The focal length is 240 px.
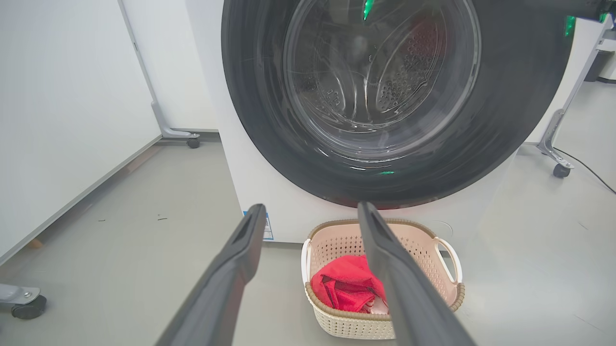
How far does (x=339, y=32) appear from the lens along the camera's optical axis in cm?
39.1

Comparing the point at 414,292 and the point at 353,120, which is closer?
the point at 414,292

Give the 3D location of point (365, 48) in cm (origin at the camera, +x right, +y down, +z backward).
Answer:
(9.9, -20.5, -40.2)

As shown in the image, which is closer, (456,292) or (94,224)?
(456,292)

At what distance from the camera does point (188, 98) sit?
107.7 cm

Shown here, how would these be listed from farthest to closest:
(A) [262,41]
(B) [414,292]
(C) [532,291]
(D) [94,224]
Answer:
(D) [94,224]
(C) [532,291]
(A) [262,41]
(B) [414,292]

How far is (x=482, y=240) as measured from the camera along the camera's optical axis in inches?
25.19

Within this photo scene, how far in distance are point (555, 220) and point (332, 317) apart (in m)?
0.802

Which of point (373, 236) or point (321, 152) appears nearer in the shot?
point (373, 236)

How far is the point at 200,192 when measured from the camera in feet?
2.848

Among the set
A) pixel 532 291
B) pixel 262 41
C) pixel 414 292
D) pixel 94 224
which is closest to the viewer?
pixel 414 292

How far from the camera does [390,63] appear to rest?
40.6 centimetres

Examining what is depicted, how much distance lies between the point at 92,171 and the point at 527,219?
1.413 m

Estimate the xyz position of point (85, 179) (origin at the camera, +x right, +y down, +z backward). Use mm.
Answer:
(-740, 38, -773)

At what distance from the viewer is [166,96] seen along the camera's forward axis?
1087 mm

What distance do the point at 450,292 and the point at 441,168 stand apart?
215mm

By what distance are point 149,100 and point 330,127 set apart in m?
0.962

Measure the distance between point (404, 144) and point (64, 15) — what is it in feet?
3.376

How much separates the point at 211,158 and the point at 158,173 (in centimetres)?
21.9

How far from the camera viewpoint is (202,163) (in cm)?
104.7

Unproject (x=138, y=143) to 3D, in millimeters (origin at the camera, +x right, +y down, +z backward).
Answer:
(-710, -104, -994)

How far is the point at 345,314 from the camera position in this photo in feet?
1.131

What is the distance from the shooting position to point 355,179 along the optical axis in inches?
17.75
